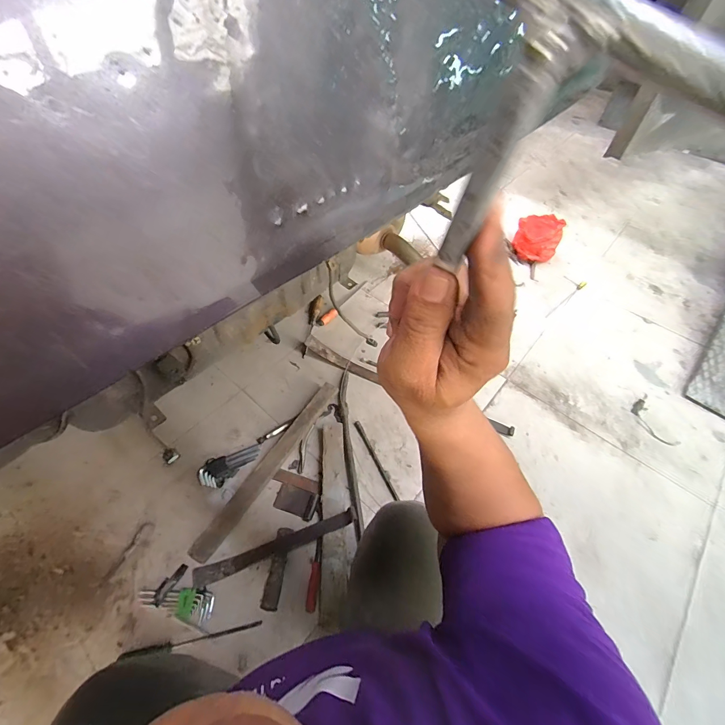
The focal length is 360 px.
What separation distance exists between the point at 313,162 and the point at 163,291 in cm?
10.4

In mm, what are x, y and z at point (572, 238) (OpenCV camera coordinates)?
(927, -547, 1572)

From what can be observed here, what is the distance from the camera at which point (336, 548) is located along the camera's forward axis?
80.3 centimetres

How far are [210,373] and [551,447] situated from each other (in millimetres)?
1033

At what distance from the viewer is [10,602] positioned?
0.75 metres

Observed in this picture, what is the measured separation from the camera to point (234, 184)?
6.64 inches

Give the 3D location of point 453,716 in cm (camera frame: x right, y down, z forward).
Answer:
(4.8, 18.8, 18.9)

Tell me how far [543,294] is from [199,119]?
1460 millimetres

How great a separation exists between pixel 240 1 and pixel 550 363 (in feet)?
4.06

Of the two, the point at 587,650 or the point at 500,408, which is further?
the point at 500,408

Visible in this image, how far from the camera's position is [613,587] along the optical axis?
2.859 feet

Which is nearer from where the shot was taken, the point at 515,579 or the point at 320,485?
the point at 515,579

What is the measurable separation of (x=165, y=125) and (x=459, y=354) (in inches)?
6.52

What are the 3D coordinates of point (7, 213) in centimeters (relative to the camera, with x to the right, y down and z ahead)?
(-11.8, -5.0, 11.8)

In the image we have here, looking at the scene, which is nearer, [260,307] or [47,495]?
[260,307]

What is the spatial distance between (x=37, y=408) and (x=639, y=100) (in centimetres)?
199.2

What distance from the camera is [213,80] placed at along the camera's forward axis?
5.63 inches

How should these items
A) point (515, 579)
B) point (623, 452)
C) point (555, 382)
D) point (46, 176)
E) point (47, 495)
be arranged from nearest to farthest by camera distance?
1. point (46, 176)
2. point (515, 579)
3. point (47, 495)
4. point (623, 452)
5. point (555, 382)

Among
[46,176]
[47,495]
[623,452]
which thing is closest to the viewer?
[46,176]

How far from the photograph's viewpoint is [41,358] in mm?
147

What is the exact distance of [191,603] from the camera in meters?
0.76

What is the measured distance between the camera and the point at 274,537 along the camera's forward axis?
846 millimetres

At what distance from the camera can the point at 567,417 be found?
41.37 inches
